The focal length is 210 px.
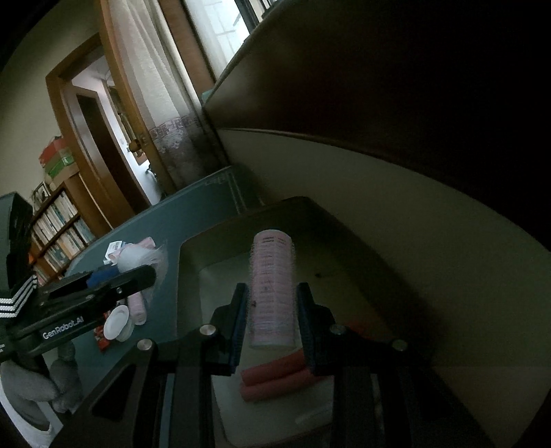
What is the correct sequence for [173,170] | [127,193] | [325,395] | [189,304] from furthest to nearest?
[127,193], [173,170], [189,304], [325,395]

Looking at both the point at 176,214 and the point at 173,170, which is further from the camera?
the point at 173,170

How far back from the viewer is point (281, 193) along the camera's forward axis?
1.168 ft

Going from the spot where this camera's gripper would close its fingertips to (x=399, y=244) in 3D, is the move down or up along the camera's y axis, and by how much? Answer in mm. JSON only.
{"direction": "up", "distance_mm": 31}

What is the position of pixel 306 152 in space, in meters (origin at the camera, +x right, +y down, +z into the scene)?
(0.035, -0.083, 0.199)

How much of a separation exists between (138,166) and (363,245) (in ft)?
10.32

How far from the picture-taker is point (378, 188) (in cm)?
12.6

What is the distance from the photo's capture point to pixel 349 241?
20.1 centimetres

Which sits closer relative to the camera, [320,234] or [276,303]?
[276,303]

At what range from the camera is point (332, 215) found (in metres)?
0.22

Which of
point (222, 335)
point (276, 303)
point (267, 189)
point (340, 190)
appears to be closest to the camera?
point (222, 335)

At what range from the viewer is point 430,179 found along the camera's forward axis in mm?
80

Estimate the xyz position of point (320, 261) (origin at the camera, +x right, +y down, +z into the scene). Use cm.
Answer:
(5.9, 3.0, 24.7)

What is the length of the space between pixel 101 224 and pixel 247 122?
1.54 m

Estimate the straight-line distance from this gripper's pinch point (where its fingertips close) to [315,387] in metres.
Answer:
0.10

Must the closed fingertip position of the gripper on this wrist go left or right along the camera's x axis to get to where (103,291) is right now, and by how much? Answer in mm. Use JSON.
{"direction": "left", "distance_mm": 124}

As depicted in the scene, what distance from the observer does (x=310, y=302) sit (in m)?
0.10

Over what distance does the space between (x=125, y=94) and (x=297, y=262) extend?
0.83 metres

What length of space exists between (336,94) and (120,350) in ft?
1.26

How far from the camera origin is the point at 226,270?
0.28m

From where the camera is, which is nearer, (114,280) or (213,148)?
(114,280)

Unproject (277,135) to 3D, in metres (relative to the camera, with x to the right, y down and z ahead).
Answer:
(0.007, -0.124, 0.244)

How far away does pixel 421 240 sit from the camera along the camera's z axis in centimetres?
10.5

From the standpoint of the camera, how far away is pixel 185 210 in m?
0.49

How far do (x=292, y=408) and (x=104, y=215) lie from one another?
176.2 cm

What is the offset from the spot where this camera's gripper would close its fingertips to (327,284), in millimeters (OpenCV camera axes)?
(60, 16, 92)

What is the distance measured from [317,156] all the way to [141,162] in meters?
3.31
